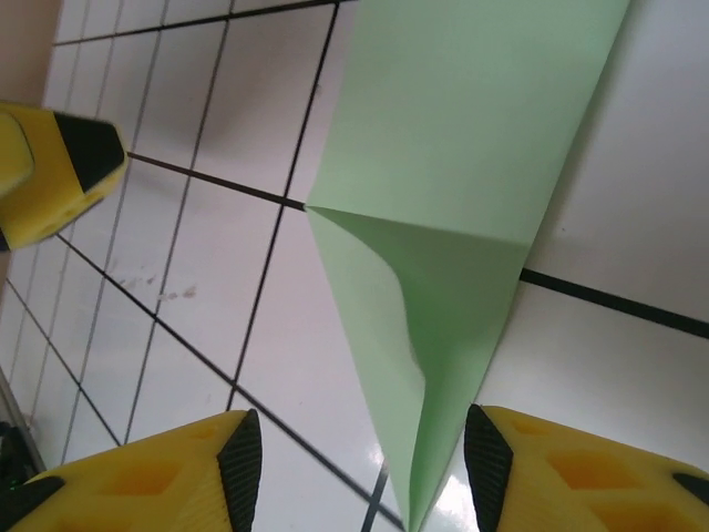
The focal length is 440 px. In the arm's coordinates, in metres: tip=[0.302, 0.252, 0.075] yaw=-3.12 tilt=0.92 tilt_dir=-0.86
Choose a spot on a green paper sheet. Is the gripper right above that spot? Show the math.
Green paper sheet: pixel (466, 93)
Going straight down, the gripper lands at: (491, 404)
Offset right in the picture ≈ 0.001 m
Offset up in the picture ≈ 0.110 m
Picture right, in the arm's axes = (cos(yaw), sin(yaw)) = (cos(-3.12), sin(-3.12)) = (-1.000, -0.022)
Picture up, in the arm's axes = (-sin(yaw), cos(yaw)) = (0.022, -1.000)
Move = offset right × picture right + offset up × picture up = 0.001 × (-1.000, -0.022) + 0.110 × (0.022, -1.000) = (0.001, -0.110) m
New position = tip + move = (0.302, 0.252) + (0.001, -0.110) = (0.303, 0.142) m
Distance to move = √(0.001² + (-0.110)²) = 0.110 m
Lined up (within 0.02 m)? 0.110 ≥ 0.02, so no
